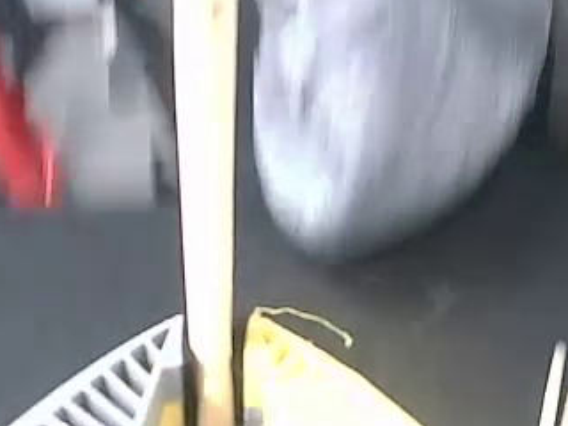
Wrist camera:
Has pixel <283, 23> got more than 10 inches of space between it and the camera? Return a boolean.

True

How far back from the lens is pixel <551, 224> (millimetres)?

472 millimetres

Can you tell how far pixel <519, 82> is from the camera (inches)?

20.4 inches

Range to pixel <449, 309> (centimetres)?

43.9 centimetres

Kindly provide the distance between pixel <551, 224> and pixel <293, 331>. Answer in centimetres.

16.2 centimetres

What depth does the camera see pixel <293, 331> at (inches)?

18.0 inches

